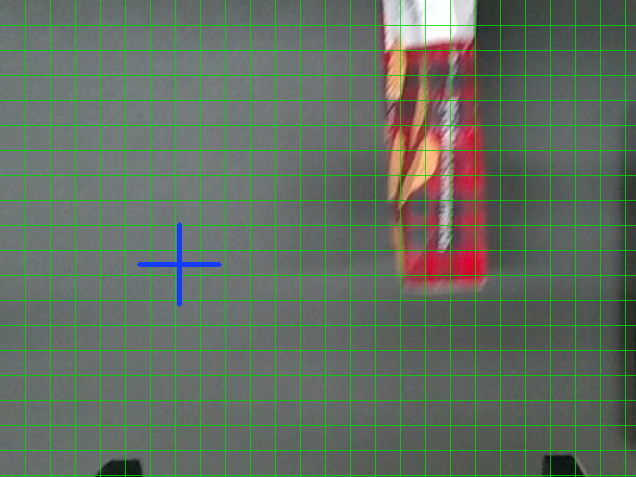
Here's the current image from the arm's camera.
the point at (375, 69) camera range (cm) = 41
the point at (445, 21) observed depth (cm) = 30
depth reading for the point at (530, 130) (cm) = 41
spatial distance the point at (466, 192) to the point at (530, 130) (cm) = 12
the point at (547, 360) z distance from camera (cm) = 44
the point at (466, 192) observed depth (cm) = 32
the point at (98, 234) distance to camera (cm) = 44
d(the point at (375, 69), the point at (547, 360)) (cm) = 22
